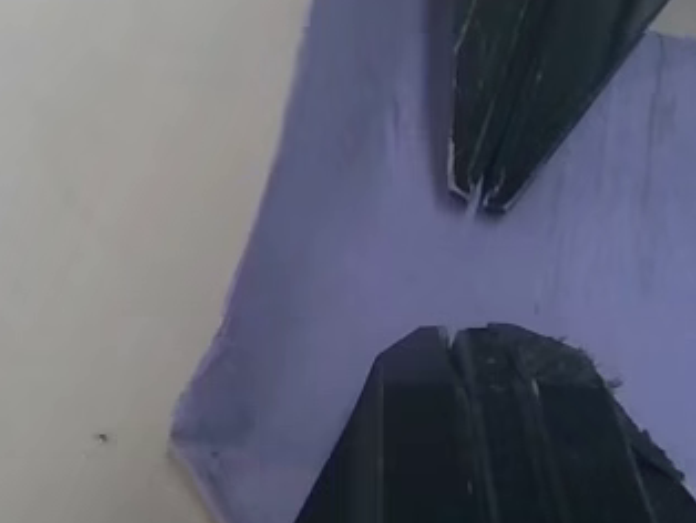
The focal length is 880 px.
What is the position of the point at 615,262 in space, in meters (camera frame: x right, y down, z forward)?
(0.034, 0.000, 0.110)

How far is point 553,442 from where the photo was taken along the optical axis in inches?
2.63

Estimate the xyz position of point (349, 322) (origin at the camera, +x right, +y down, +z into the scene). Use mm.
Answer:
(0, 7, 103)

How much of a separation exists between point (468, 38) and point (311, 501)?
0.07m

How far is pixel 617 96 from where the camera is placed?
12.1 centimetres

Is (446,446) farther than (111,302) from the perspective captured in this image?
No

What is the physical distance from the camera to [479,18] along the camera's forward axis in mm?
114

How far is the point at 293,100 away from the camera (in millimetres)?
121

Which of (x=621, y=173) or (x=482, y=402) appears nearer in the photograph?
(x=482, y=402)

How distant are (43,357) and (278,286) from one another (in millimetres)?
29

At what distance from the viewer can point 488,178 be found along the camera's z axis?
0.11 meters

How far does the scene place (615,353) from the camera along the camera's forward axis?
0.10 metres

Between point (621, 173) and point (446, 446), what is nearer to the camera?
point (446, 446)

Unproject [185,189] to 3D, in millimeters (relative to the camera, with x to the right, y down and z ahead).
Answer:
(-21, -9, 116)

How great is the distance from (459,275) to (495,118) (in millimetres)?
21

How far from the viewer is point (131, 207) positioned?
0.12 metres

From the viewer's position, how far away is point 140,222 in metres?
0.11

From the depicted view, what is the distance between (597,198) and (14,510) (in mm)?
80

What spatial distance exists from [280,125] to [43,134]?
3.3 cm

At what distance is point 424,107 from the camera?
0.395 feet

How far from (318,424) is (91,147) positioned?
54mm
